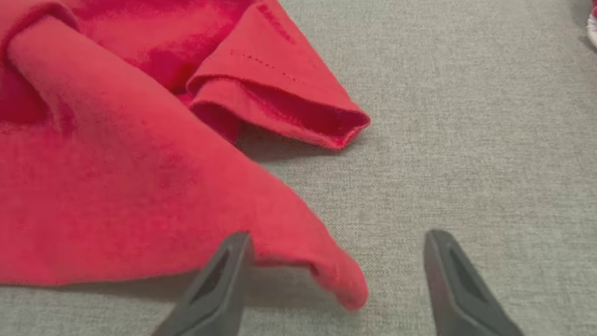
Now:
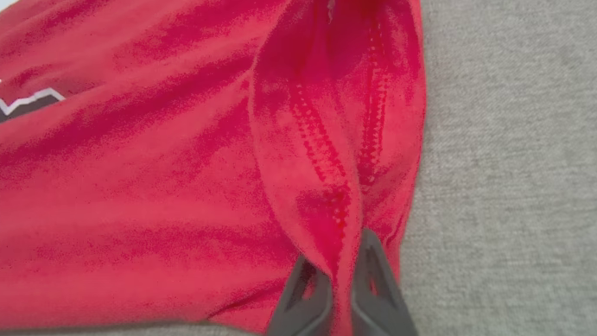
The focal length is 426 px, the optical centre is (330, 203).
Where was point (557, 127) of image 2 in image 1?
[359, 196]
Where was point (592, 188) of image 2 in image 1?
[368, 242]
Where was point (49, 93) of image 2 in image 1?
out of view
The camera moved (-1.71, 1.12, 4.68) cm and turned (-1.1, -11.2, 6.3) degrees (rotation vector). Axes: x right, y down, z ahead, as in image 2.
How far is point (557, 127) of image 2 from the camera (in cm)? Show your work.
Match in image 1: (359, 196)
Lens distortion: small
Corrected for the turn = (359, 196) rotated by (1.1, 11.2, -6.3) degrees = (443, 180)
Shift in x = 443 - 557 = -114 px
Pixels from centre = 443 - 330 = 113 px
Depth = (focal length * move right - pixels from centre * move ahead) / shift = (426 * (-1.71) - 113 * 4.68) / (-114) = (-728.46 - 528.84) / (-114) = -1257.3 / (-114) = 11.0 cm
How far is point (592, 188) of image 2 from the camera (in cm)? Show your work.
Match in image 1: (368, 242)
Lens distortion: small
Corrected for the turn = (368, 242) rotated by (1.1, 11.2, -6.3) degrees = (458, 226)
Shift in x = 458 - 592 = -134 px
Pixels from centre = 458 - 330 = 128 px
Depth = (focal length * move right - pixels from centre * move ahead) / shift = (426 * (-1.71) - 128 * 4.68) / (-134) = (-728.46 - 599.04) / (-134) = -1327.5 / (-134) = 9.9 cm
